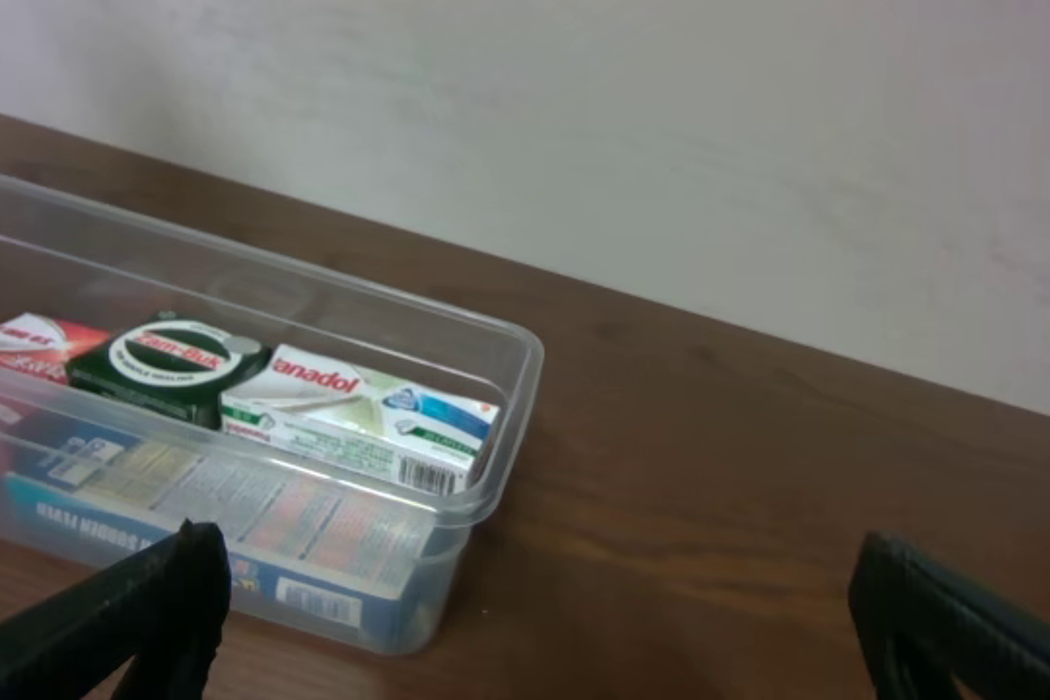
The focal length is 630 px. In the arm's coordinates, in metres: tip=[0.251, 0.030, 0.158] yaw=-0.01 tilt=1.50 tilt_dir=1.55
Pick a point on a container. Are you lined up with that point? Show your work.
Container: at (74, 261)
Spot straight below the gripper: below the image
Gap right in the image ≈ -0.233 m
Gap up in the image ≈ 0.240 m
Image right, in the arm's axes = (cos(yaw), sin(yaw)) = (cos(-0.01), sin(-0.01)) = (1.000, -0.010)
Image up, in the arm's axes = (-sin(yaw), cos(yaw)) = (0.010, 1.000)
Move = gap right * image right + gap up * image up = -0.233 * (1.000, -0.010) + 0.240 * (0.010, 1.000) = (-0.231, 0.242) m
Goal = tip + move = (0.251, 0.030) + (-0.231, 0.242) = (0.020, 0.272) m
Distance to move = sqrt((-0.231)^2 + 0.242^2) = 0.335 m
Lined up (within 0.02 m)? 0.335 >= 0.02, so no
